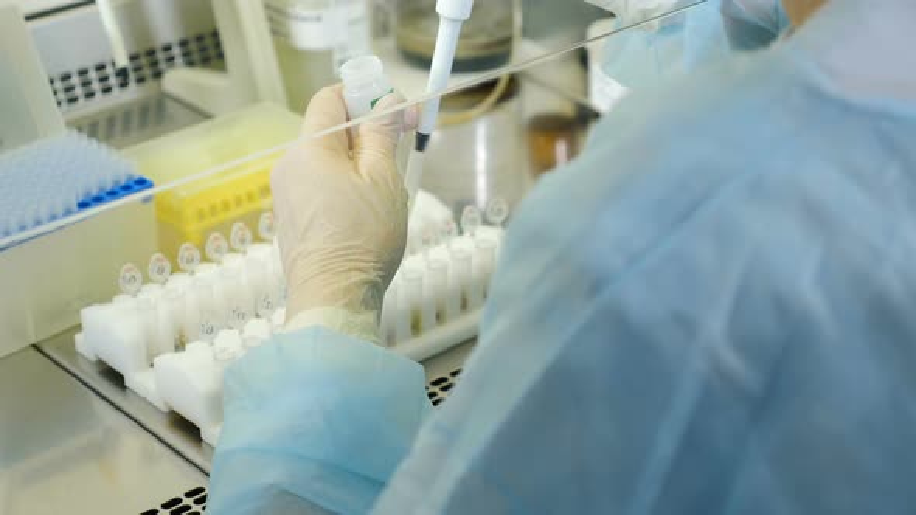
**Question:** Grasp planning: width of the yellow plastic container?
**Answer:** 7.6cm

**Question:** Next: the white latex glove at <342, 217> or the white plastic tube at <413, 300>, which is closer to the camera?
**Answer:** The white latex glove

